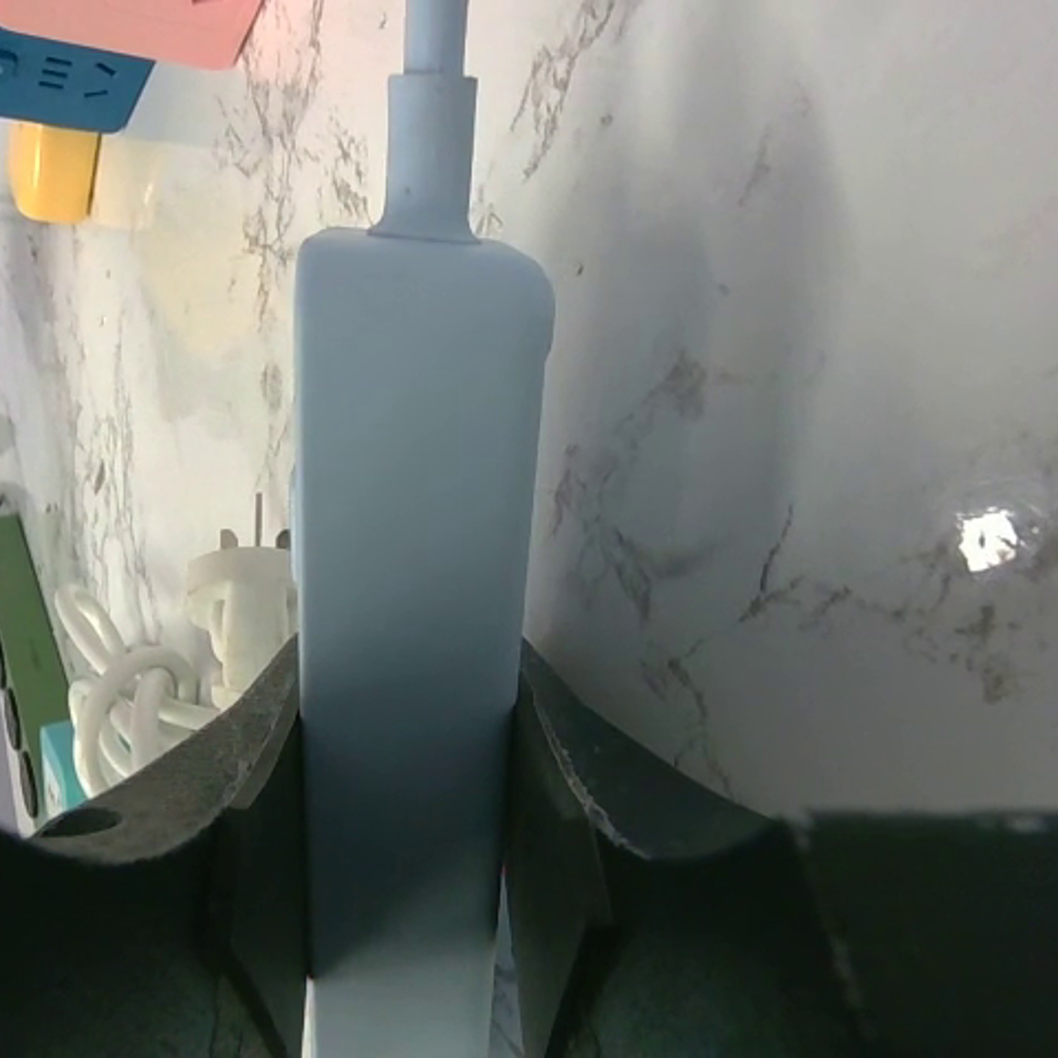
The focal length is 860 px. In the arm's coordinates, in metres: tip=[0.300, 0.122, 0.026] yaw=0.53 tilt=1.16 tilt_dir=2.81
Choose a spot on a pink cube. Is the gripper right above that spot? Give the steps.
Pink cube: at (199, 34)
Going straight down, the gripper lands at: (491, 638)
Gap right in the picture ~ -0.094 m
Gap up in the picture ~ 0.138 m
Picture right, in the arm's axes = (cos(yaw), sin(yaw)) = (cos(0.53), sin(0.53)) = (0.863, 0.506)
Picture up, in the arm's axes = (-sin(yaw), cos(yaw)) = (-0.506, 0.863)
Move = gap right * picture right + gap up * picture up = -0.094 * (0.863, 0.506) + 0.138 * (-0.506, 0.863) = (-0.151, 0.072) m
Target = tip + move = (0.300, 0.122) + (-0.151, 0.072) = (0.149, 0.194) m
Distance to move = sqrt((-0.151)**2 + 0.072**2) = 0.167 m
Lined up (within 0.02 m)? 0.167 >= 0.02, so no
